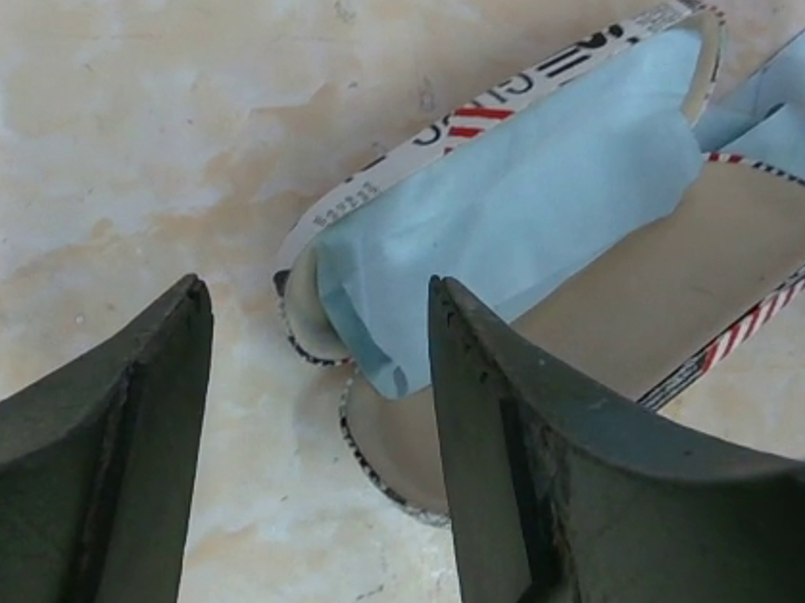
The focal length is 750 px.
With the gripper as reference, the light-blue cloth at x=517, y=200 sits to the right.
